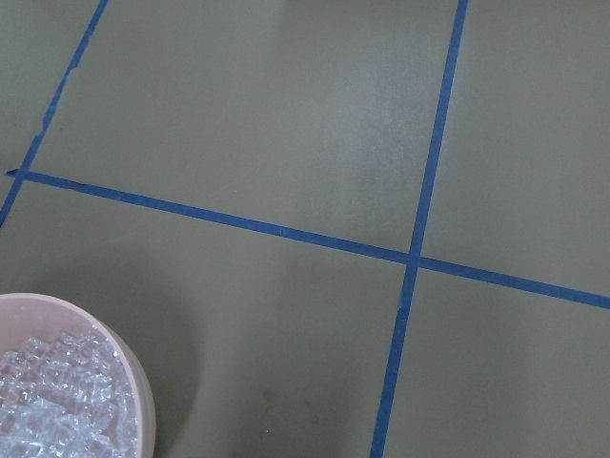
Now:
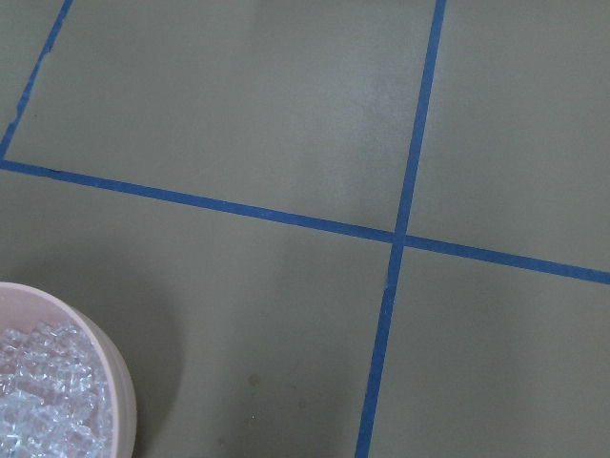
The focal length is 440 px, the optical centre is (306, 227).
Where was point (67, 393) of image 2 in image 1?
[88, 403]
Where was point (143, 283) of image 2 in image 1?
[162, 296]
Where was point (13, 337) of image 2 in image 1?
[36, 346]
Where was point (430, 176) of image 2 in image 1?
[444, 199]
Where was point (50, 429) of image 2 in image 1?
[72, 438]
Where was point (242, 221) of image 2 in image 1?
[260, 238]
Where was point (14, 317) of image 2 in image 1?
[39, 326]
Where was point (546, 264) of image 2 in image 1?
[556, 289]
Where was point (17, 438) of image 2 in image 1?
[40, 446]
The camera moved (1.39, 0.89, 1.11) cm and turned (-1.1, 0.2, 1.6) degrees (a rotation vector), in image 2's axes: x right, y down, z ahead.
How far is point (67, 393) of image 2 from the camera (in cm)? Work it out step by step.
Match in image 1: (88, 403)
Lens distortion: small
Without the rotation = (88, 403) rotated by (1.1, -0.2, -1.6) degrees = (93, 400)
Disparity in x = 93 - 67 = 26 px
Pixels from centre = 93 - 306 = -213 px
Depth = (focal length · move right - pixels from centre · move ahead) / disparity = (440 · 1.39 - (-213) · 1.11) / 26 = (611.6 - (-236.43)) / 26 = 848.03 / 26 = 32.6 cm
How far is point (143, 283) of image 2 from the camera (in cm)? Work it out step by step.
Match in image 1: (162, 296)
Lens distortion: small
Without the rotation = (162, 296) rotated by (1.1, -0.2, -1.6) degrees = (163, 291)
Disparity in x = 163 - 143 = 20 px
Pixels from centre = 163 - 306 = -143 px
Depth = (focal length · move right - pixels from centre · move ahead) / disparity = (440 · 1.39 - (-143) · 1.11) / 20 = (611.6 - (-158.73)) / 20 = 770.33 / 20 = 38.5 cm
